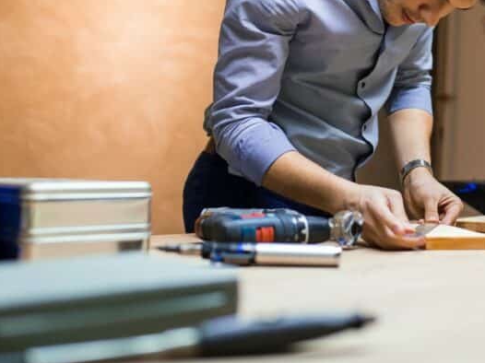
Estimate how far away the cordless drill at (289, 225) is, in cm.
105.1
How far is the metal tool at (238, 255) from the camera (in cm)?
87.5
